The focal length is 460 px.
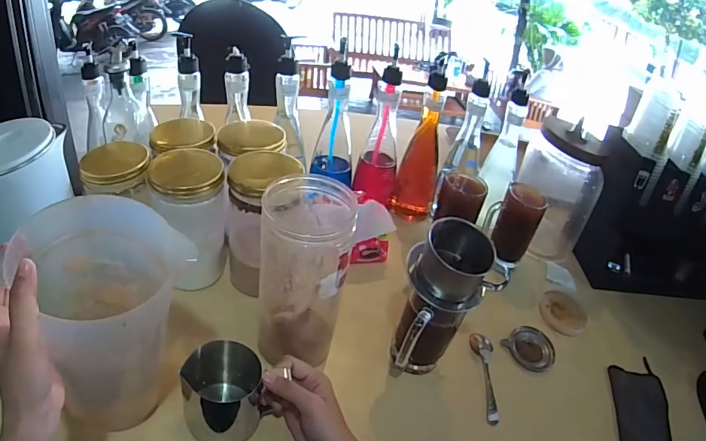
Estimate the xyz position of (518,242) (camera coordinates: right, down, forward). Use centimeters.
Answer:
(27.2, 2.8, 72.1)

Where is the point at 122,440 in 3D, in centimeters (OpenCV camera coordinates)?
(-22.8, 22.6, 39.2)

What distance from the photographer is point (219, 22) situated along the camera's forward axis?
1157 mm

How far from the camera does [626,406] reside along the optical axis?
558 millimetres

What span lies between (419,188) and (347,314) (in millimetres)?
270

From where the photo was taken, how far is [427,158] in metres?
0.763

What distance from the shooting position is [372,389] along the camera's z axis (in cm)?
51.3

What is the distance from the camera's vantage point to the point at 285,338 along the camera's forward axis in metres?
0.479

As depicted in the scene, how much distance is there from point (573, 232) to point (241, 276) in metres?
0.599

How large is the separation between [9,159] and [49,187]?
0.197 ft

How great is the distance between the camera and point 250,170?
1.751 ft

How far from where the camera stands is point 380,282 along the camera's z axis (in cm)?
64.9

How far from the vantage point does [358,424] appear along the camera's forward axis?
0.477m

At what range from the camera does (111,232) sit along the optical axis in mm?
366

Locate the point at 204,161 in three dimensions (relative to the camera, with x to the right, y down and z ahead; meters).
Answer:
(-0.166, -0.070, 0.506)

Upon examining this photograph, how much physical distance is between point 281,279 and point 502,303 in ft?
1.274
